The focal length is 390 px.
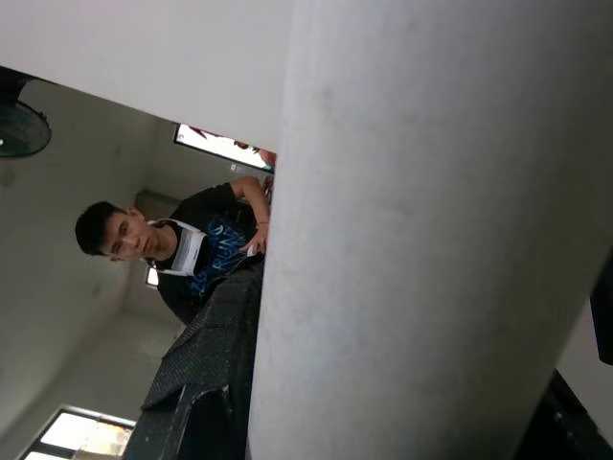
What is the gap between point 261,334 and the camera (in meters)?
0.061

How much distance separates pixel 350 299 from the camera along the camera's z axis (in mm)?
53

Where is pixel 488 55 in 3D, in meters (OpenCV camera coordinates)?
(0.022, -0.020, 0.046)

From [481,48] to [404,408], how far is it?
48mm

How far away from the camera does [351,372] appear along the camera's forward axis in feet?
0.174

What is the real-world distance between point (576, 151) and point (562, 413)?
0.043m

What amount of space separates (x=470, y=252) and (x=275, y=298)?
28 millimetres

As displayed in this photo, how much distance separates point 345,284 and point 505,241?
0.022 m

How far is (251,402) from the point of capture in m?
0.063

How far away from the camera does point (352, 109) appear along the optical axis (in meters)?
0.051

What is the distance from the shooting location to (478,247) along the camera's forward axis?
0.051 metres

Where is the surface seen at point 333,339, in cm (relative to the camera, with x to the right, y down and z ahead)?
(0.4, 1.6, 5.3)

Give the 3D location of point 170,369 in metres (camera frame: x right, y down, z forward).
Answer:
(-0.022, 0.023, 0.063)

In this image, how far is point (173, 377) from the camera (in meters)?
0.062

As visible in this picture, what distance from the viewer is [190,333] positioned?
6.9cm

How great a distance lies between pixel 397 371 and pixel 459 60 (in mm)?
41

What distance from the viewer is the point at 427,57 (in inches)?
1.84

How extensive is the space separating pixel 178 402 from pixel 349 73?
0.054 metres
